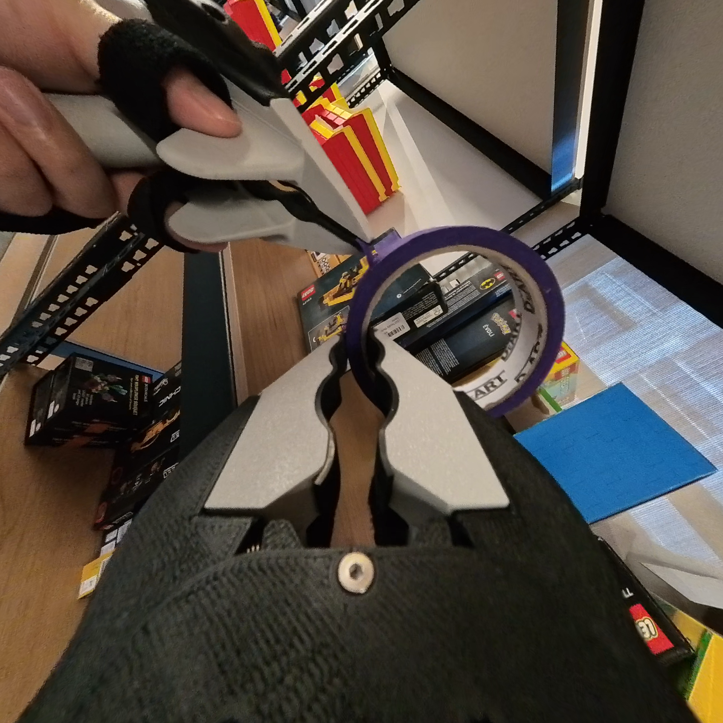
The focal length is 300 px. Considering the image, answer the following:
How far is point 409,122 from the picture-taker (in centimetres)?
130.0

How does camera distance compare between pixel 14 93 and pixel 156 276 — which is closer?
pixel 14 93

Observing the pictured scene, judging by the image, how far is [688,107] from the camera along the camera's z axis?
44.7cm

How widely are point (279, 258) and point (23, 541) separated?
1.782ft

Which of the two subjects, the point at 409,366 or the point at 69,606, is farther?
the point at 69,606

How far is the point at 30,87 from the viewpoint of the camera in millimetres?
95

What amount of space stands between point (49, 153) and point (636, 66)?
0.766 m

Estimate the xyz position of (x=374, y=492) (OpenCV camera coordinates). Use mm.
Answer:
(12, 119, 277)

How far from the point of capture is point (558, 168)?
2.341 feet

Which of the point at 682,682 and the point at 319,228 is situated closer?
the point at 319,228

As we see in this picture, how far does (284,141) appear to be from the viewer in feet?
0.393

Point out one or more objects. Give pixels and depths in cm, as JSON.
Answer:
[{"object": "black rack", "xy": [598, 117], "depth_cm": 54.1}]

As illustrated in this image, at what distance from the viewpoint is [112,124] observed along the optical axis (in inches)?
4.51

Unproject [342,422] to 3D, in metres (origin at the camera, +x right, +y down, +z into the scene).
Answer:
(-0.019, 0.060, 0.298)

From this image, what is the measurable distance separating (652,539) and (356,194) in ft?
3.898

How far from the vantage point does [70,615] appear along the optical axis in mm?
432

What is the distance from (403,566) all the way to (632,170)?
853 mm

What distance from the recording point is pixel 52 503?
0.479 m
